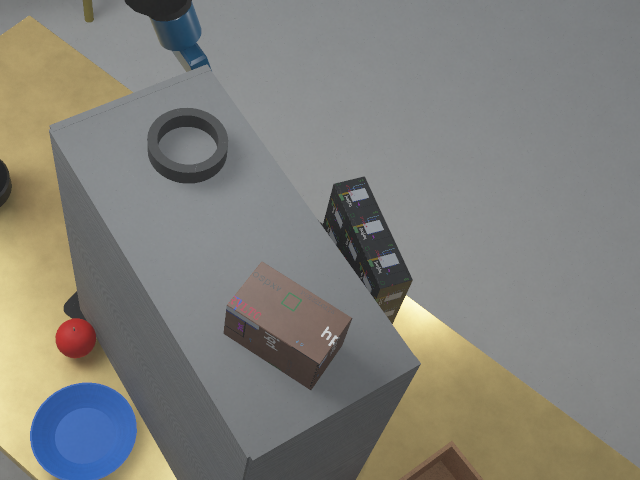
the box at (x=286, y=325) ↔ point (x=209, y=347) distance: 0.4 ft.
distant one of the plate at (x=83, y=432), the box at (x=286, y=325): The plate.
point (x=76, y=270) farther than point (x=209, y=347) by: 1.3 ft.
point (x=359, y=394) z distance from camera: 3.6 ft.
